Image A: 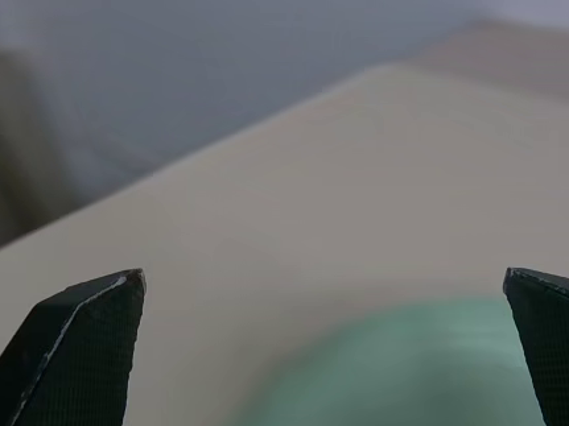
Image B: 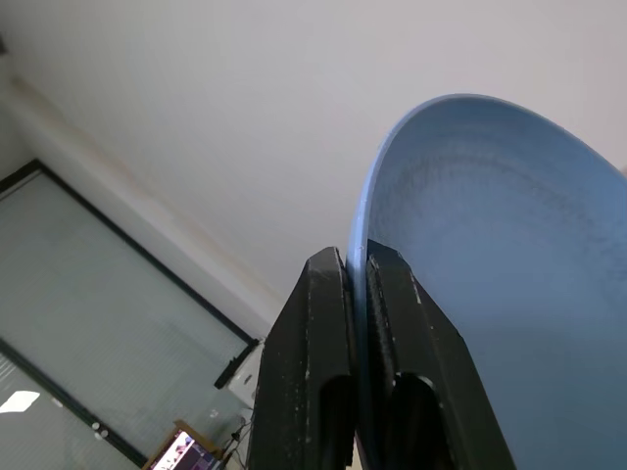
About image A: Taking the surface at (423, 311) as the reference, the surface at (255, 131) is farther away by 0.164 meters.
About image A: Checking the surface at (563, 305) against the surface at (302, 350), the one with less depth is the surface at (563, 305).
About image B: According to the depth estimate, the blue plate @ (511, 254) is 0.164 meters from the camera.
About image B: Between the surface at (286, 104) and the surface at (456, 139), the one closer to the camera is the surface at (456, 139).
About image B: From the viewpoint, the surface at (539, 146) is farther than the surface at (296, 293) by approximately 0.098 meters.
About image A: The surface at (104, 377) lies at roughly 0.078 meters from the camera.
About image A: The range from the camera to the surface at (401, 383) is 0.180 meters.
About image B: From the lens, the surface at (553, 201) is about 0.178 meters away.
